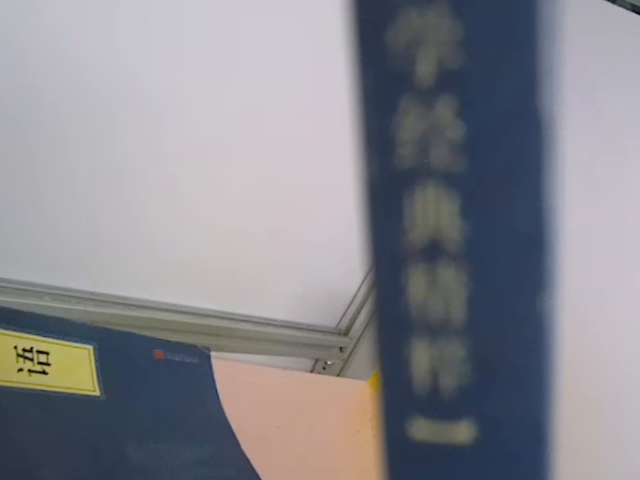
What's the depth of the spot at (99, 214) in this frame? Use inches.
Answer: 22.5 in
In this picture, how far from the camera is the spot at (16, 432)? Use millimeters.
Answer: 325 mm
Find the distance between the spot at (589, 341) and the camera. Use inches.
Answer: 28.0 in
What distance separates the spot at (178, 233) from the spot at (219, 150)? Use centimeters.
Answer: 8.1 cm
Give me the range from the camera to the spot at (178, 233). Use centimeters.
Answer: 63.3 cm
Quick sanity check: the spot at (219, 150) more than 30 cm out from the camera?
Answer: Yes
